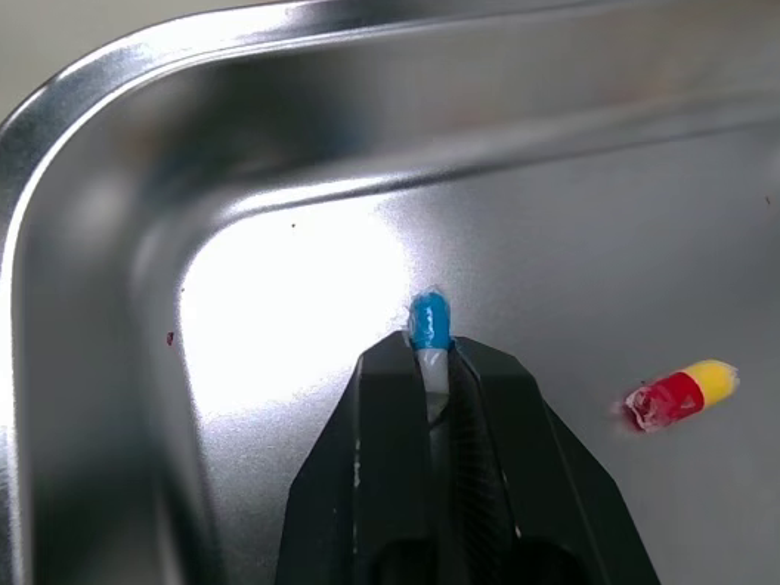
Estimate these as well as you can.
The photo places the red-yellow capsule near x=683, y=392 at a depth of 10.6 centimetres.
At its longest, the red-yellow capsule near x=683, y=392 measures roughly 2.3 centimetres.
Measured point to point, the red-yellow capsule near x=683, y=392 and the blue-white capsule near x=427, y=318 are 5.0 centimetres apart.
